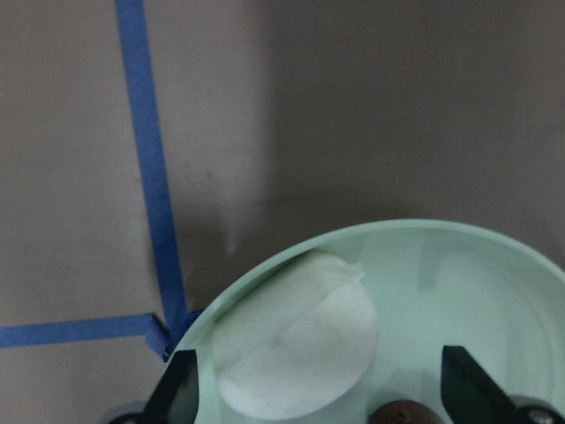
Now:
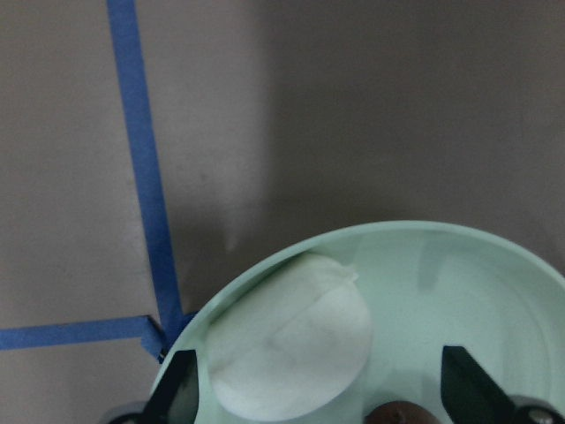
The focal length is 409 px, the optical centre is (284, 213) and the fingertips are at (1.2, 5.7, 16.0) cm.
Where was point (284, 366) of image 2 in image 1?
[290, 364]
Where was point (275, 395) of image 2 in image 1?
[281, 393]
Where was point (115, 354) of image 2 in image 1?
[119, 352]
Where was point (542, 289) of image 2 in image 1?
[546, 287]
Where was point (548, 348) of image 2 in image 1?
[552, 347]
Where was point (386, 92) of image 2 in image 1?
[392, 91]
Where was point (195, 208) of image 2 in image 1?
[201, 206]
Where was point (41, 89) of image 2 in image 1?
[47, 86]
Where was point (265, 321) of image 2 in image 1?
[271, 319]
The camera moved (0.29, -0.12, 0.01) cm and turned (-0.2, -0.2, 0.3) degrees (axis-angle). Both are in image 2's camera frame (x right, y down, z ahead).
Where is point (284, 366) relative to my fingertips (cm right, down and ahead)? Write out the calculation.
Same point in image 1: (290, 364)
Lens distortion: small
With the camera's turn undone = (290, 364) rotated by (0.2, 0.2, -0.3) degrees = (292, 362)
Shift in x = 292 - 284 = 8 px, too small to triangulate
Estimated depth ~ 13.9 cm
Right of the camera = (x - centre x) * depth / focal length = (284 - 284) * 13.9 / 409 = 0.0 cm
Down from the camera = (y - centre y) * depth / focal length = (366 - 213) * 13.9 / 409 = 5.2 cm
From the fingertips = (right, down, depth) - fingertips = (0.0, 5.2, 13.9) - (1.2, 5.7, 16.0) = (-1.2, -0.5, -2.1) cm
Between the fingers? yes
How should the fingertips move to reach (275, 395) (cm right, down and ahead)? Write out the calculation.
Same point in image 1: (281, 393)
Lens distortion: small
With the camera's turn undone = (281, 393) rotated by (0.2, 0.2, -0.3) degrees = (283, 391)
Shift in x = 283 - 275 = 8 px, too small to triangulate
Estimated depth ~ 14.2 cm
Right of the camera = (x - centre x) * depth / focal length = (275 - 284) * 14.2 / 409 = -0.3 cm
Down from the camera = (y - centre y) * depth / focal length = (395 - 213) * 14.2 / 409 = 6.3 cm
From the fingertips = (right, down, depth) - fingertips = (-0.3, 6.3, 14.2) - (1.2, 5.7, 16.0) = (-1.5, 0.6, -1.8) cm
Between the fingers? yes
